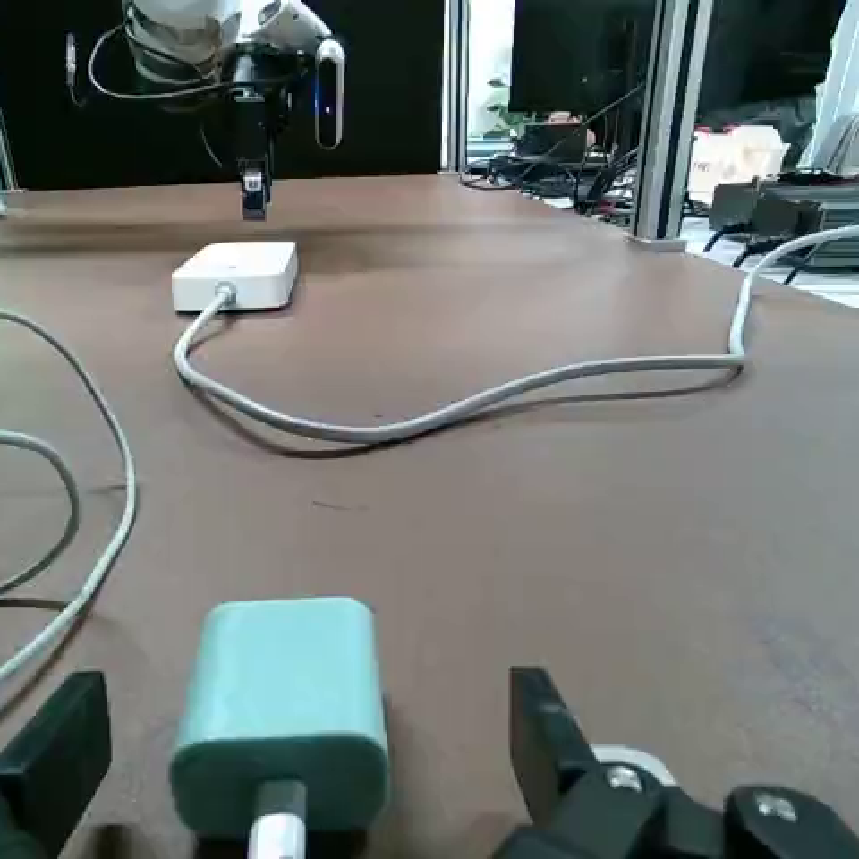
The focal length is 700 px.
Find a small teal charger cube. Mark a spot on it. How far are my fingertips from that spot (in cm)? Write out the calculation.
Where the fingertips would meet: pixel (315, 675), depth ≈ 15.6 cm
Small teal charger cube: pixel (280, 704), depth ≈ 13.6 cm
Forward = object depth - fingertip depth = 13.6 - 15.6 = -2.0 cm
Right of the fingertips ≈ -0.6 cm
Down from the fingertips ≈ -0.1 cm
Distance = √(forward² + right² + down²) = √((-2.0)² + (-0.6)² + (-0.1)²) = 2.1 cm
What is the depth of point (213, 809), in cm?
13.3
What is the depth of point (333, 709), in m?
0.14
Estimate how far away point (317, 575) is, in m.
0.22
